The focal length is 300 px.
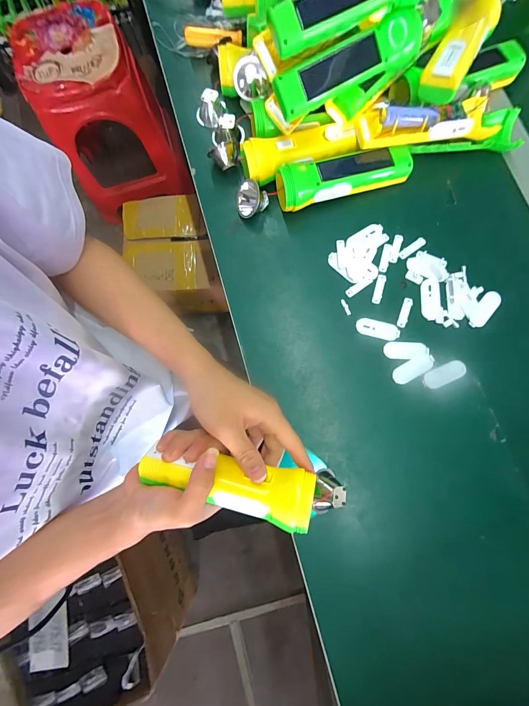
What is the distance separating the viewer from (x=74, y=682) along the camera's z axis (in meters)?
0.676

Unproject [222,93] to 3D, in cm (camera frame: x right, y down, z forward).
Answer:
(-5.8, -36.3, 41.5)

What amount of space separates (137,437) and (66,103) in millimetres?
1026

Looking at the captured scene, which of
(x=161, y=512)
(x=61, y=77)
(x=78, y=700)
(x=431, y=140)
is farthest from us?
(x=61, y=77)

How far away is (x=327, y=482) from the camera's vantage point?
1.021 feet

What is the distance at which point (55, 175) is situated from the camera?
0.297 m

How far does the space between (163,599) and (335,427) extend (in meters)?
0.777

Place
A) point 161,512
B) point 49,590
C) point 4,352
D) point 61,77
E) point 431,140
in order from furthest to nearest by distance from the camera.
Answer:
point 61,77 → point 431,140 → point 49,590 → point 161,512 → point 4,352

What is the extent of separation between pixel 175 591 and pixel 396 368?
913 mm

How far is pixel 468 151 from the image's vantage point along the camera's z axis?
1.270ft

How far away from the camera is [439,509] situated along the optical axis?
1.061ft

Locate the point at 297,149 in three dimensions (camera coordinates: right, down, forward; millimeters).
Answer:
(40, -248, 363)

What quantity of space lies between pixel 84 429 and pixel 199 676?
1.191 meters

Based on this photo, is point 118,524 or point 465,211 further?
point 465,211

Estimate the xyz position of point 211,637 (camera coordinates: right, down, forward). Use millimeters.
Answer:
(-172, 930, 992)

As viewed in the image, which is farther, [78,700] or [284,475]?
[78,700]

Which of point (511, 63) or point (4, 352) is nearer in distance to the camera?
point (4, 352)

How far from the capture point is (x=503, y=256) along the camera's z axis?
1.184 ft

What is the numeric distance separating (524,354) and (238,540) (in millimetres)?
1042

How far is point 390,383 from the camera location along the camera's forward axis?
0.347m

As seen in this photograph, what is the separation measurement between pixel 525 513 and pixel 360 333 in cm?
25.2

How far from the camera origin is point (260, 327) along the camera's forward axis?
369 mm

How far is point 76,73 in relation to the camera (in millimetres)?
816
